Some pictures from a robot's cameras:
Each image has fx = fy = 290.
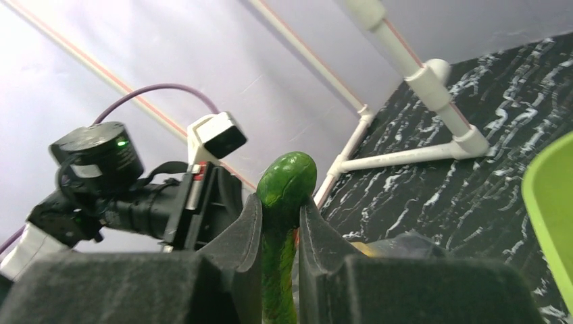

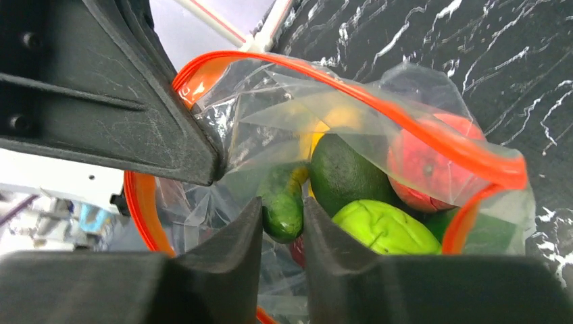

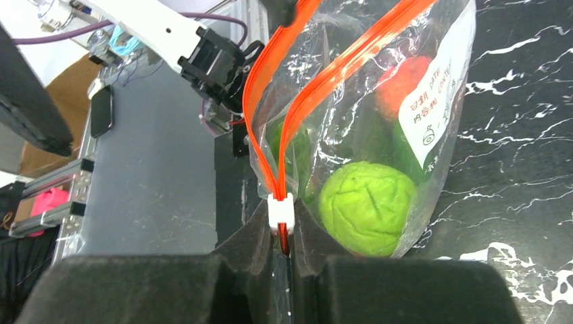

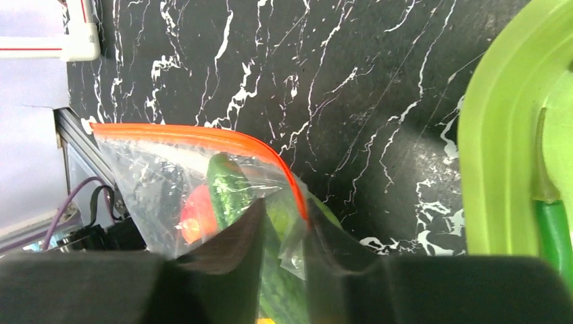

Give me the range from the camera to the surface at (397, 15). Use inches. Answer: 7.5
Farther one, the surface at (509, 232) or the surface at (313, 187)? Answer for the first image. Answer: surface at (509, 232)
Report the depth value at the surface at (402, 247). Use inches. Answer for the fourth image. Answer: 9.4
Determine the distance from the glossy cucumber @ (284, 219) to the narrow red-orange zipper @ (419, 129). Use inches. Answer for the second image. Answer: 2.6
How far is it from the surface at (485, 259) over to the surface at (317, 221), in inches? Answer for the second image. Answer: 3.0
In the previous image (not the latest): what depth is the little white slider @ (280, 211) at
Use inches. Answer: 4.5
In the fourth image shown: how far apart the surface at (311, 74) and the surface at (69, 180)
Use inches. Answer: 28.1
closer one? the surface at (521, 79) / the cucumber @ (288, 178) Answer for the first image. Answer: cucumber @ (288, 178)
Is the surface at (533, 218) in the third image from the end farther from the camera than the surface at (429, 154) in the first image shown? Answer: No
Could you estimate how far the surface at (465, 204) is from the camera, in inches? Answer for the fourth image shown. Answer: 5.1
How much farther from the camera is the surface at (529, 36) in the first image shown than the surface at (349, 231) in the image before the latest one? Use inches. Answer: 13.0
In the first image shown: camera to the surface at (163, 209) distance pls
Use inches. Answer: 11.2
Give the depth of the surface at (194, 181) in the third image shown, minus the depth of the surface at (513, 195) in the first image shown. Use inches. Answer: 5.9
